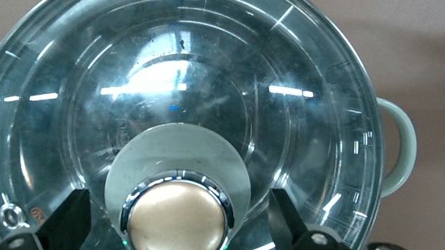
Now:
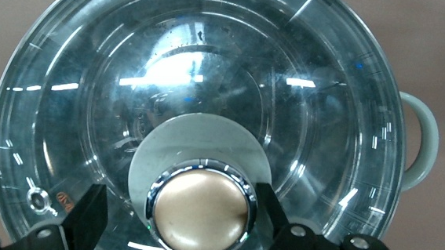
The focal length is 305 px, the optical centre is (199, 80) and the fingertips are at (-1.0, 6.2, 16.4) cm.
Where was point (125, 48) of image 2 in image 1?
[105, 58]
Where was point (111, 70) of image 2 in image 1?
[91, 80]
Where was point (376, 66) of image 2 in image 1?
[354, 73]
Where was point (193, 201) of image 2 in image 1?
[168, 214]
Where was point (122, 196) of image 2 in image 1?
[102, 207]
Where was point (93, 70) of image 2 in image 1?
[74, 79]
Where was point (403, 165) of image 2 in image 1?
[383, 169]
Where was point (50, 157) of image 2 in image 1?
[27, 170]
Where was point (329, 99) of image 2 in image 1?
[309, 106]
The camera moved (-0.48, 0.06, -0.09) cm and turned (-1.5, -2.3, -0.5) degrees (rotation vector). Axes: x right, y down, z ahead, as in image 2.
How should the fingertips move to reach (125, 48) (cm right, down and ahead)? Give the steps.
In image 1: (105, 58)
Lens distortion: small
Without the rotation = (105, 58) rotated by (1.5, 2.3, 0.5) degrees = (118, 49)
Parallax in x = 118 − 125 = -7 px, too small to triangulate
Estimated depth ≈ 18.8 cm
Right of the camera = (x − centre x) × depth ÷ focal length = (125 − 199) × 18.8 ÷ 305 = -4.6 cm
Down from the camera = (y − centre y) × depth ÷ focal length = (48 − 80) × 18.8 ÷ 305 = -2.0 cm
Offset = (right, down, depth) − fingertips = (-4.6, -2.0, 18.8) − (-1.0, 6.2, 16.4) = (-3.6, -8.2, 2.4) cm
Between the fingers? no
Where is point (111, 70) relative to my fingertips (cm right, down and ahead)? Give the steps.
In image 1: (91, 80)
Lens distortion: small
Without the rotation = (91, 80) rotated by (1.5, 2.3, 0.5) degrees = (105, 71)
Parallax in x = 105 − 111 = -6 px, too small to triangulate
Estimated depth ≈ 19.0 cm
Right of the camera = (x − centre x) × depth ÷ focal length = (111 − 199) × 19.0 ÷ 305 = -5.5 cm
Down from the camera = (y − centre y) × depth ÷ focal length = (70 − 80) × 19.0 ÷ 305 = -0.6 cm
Offset = (right, down, depth) − fingertips = (-5.5, -0.6, 19.0) − (-1.0, 6.2, 16.4) = (-4.5, -6.8, 2.6) cm
Between the fingers? no
